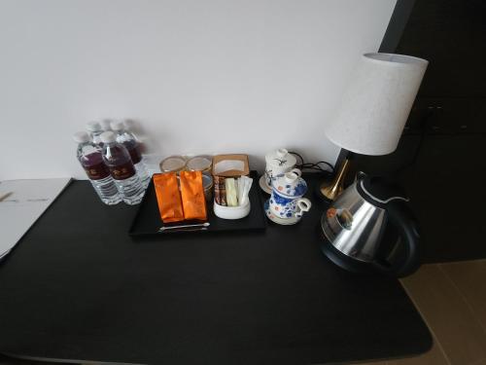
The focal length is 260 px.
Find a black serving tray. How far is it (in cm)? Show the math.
Position in the image: (217, 224)
Edges: (133, 220), (263, 211)
Apparent span = sqrt((263 - 133)**2 + (220 - 211)**2) = 130 px
Real span ~ 33.7 cm
Depth = focal length * real span / apparent span = 260 * 33.7 / 130 = 67.4 cm
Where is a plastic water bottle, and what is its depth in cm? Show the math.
Position in the image: (96, 168)
Edges: (78, 132), (114, 203)
Apparent span = sqrt((114 - 78)**2 + (203 - 132)**2) = 80 px
Real span ~ 20.5 cm
Depth = focal length * real span / apparent span = 260 * 20.5 / 80 = 66.6 cm
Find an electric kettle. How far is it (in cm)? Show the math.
Position in the image: (371, 229)
Edges: (339, 196), (413, 272)
Apparent span = sqrt((413 - 339)**2 + (272 - 196)**2) = 106 px
Real span ~ 22.3 cm
Depth = focal length * real span / apparent span = 260 * 22.3 / 106 = 54.7 cm
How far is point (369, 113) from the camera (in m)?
0.532
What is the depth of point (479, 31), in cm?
56.7
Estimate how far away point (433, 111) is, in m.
0.665
